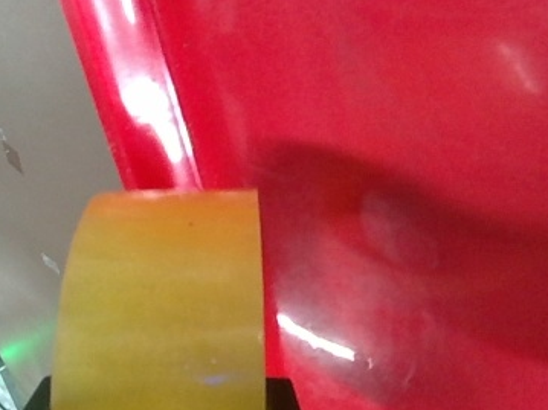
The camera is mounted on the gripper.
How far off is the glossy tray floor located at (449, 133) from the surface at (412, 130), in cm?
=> It's about 1.2 cm.
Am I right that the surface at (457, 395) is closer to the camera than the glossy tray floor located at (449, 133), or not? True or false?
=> false
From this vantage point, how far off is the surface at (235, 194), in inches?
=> Around 6.5 in.
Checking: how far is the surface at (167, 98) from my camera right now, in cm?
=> 25.4 cm.
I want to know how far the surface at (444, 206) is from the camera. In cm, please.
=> 18.4 cm from the camera.
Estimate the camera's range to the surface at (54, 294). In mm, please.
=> 581 mm.
